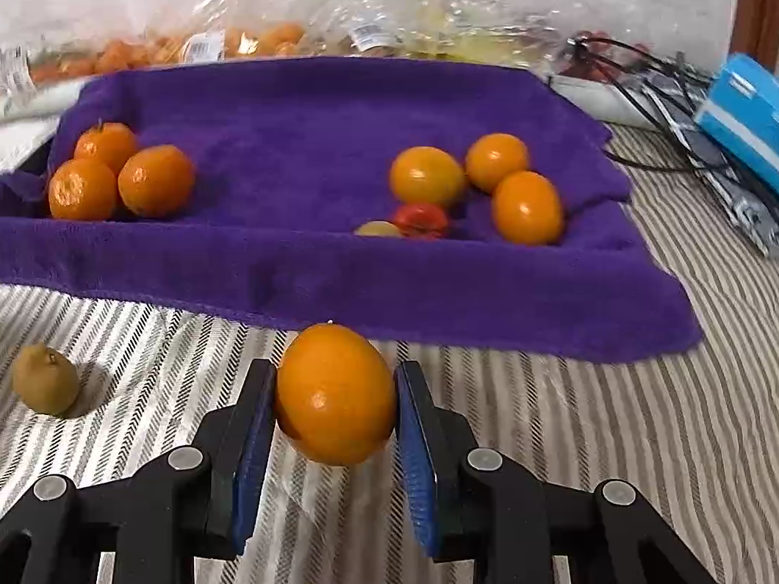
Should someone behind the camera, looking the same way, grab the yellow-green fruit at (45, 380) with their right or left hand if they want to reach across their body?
Right
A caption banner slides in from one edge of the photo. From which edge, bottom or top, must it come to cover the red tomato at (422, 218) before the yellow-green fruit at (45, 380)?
Top
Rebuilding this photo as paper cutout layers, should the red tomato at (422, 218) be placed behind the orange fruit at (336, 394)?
Yes
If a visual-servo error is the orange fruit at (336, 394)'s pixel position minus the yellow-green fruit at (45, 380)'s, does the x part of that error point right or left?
Right
